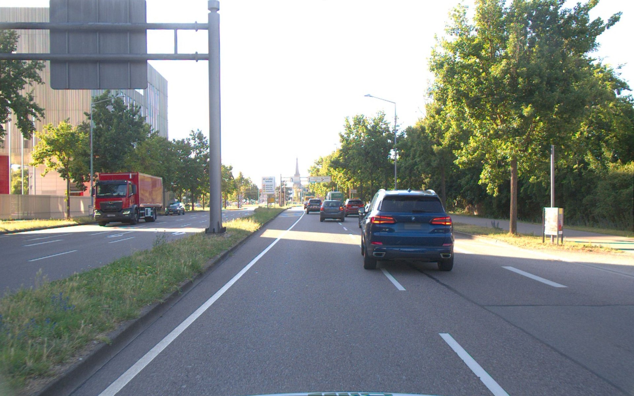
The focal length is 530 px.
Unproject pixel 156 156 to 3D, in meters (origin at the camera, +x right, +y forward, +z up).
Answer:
(-18.18, 58.41, 4.04)

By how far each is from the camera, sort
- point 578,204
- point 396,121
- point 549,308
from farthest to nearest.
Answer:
point 396,121, point 578,204, point 549,308

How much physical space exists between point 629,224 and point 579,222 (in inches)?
174

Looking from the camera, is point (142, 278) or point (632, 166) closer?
point (142, 278)

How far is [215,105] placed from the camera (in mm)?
18140

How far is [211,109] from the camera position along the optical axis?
18.2m

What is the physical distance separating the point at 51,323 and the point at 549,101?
57.1 feet

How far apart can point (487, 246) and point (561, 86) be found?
24.1ft

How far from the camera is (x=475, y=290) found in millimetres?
9323

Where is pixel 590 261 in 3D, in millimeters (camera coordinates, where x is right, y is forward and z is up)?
(6961, 13820, -1656)

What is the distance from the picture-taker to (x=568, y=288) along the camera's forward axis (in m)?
9.66

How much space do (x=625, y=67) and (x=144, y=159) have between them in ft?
156

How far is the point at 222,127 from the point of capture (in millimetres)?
18295

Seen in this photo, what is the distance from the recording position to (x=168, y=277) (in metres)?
8.72

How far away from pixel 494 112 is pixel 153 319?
1738 cm

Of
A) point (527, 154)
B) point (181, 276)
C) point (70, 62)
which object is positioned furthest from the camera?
point (527, 154)

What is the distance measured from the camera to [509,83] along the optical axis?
1877cm

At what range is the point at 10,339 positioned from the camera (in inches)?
183

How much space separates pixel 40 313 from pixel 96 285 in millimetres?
1703

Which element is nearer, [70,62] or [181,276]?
[181,276]

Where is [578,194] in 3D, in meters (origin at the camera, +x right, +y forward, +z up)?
(15.43, 32.18, -0.01)

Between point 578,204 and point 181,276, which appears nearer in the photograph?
point 181,276

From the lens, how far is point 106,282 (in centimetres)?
755
